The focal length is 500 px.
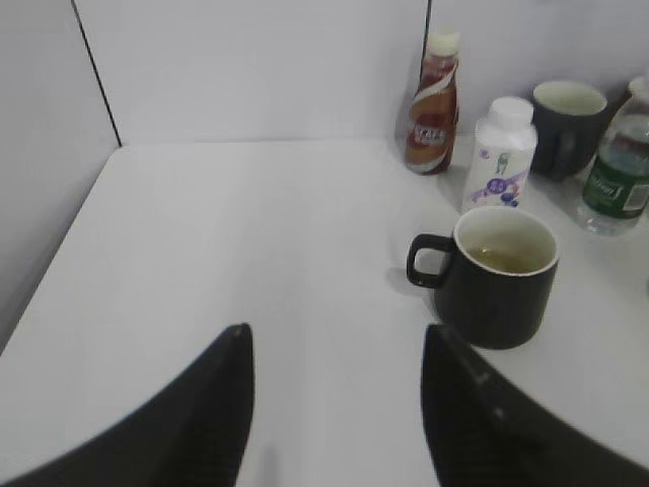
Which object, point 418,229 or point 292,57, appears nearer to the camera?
point 418,229

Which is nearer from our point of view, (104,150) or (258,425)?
(258,425)

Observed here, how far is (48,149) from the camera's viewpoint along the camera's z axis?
0.534 meters

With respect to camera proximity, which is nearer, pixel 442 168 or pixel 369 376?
pixel 369 376

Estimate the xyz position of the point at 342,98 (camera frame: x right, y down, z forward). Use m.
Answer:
(0.022, -0.162, 0.634)

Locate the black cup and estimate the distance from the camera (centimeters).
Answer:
(505,274), 36.7 centimeters

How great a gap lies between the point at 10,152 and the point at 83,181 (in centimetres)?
12.1

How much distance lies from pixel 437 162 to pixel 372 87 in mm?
128

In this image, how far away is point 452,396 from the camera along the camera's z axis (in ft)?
0.307

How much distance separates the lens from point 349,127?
0.661m

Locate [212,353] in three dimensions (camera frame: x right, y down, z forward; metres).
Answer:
(-0.022, 0.025, 0.100)

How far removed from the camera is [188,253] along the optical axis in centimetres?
50.9

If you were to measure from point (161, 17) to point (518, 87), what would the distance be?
439mm

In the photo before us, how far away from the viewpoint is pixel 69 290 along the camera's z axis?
0.473 metres

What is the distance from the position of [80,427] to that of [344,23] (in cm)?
47.6

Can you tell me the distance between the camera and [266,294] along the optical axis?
464mm

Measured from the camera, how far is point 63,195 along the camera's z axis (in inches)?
22.20

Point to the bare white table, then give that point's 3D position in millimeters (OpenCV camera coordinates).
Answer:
(223, 233), at (-108, 8, 531)

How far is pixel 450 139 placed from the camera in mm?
579
